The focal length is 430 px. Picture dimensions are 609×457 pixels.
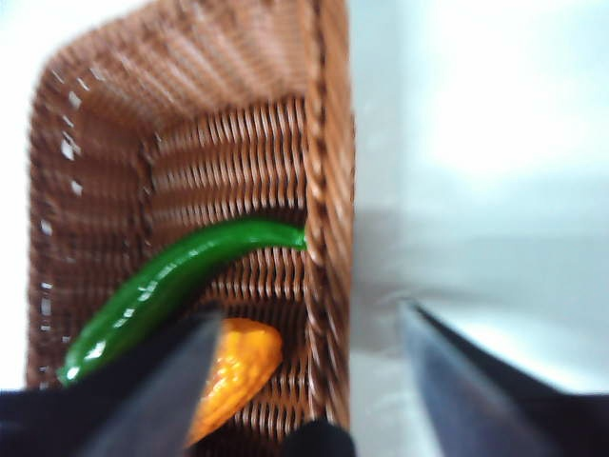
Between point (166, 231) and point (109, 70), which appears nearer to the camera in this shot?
point (109, 70)

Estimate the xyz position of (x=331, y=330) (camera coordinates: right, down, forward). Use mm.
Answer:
(5, 26, 107)

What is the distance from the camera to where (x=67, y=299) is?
0.804 ft

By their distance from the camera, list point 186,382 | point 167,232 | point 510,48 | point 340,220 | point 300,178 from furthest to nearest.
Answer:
1. point 167,232
2. point 300,178
3. point 510,48
4. point 340,220
5. point 186,382

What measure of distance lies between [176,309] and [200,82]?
121mm

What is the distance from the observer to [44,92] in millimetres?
243

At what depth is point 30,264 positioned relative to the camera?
0.237 m

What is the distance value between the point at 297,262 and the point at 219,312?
0.105m

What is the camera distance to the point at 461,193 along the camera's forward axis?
0.185 meters

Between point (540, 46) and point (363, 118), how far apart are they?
79 mm

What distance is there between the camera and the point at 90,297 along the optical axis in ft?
0.829

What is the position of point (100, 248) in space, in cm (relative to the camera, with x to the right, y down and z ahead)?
(-12.7, 1.3, 25.8)

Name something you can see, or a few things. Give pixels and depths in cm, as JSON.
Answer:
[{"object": "corn", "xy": [233, 371], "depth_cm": 8.7}, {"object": "basket", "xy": [190, 144], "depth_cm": 25.8}, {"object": "green cucumber", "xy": [170, 285], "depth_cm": 22.0}]

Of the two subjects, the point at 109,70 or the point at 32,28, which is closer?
the point at 109,70

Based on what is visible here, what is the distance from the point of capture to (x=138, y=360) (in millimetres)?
77

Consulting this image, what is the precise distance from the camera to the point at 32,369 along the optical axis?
234 mm

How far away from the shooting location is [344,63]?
0.157m

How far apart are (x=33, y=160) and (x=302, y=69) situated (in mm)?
159
